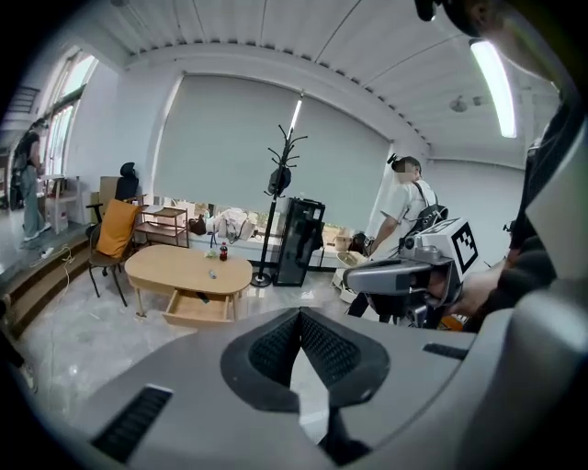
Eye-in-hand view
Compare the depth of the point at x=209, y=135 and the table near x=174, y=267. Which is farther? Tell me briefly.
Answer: The point at x=209, y=135 is deeper.
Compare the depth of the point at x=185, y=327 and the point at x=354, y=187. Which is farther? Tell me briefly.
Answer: The point at x=354, y=187 is deeper.
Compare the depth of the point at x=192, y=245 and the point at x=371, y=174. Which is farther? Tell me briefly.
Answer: The point at x=371, y=174 is deeper.
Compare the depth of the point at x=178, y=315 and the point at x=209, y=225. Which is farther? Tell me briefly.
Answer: The point at x=209, y=225 is deeper.
